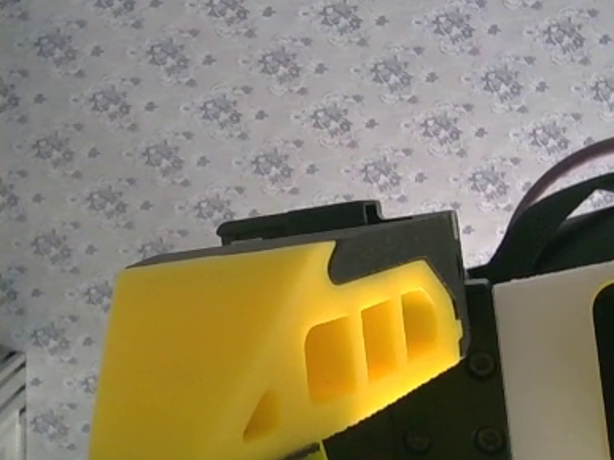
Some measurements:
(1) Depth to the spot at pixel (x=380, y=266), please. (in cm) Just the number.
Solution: 9.5
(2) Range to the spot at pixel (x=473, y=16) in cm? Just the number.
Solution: 74.1
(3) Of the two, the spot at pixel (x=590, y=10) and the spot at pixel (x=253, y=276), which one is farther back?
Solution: spot at pixel (x=590, y=10)
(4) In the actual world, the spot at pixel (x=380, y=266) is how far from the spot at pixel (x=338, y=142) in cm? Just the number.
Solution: 66.3
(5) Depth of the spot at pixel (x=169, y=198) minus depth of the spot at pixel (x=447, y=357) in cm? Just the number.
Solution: 63.4
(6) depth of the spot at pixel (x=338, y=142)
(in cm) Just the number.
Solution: 74.8
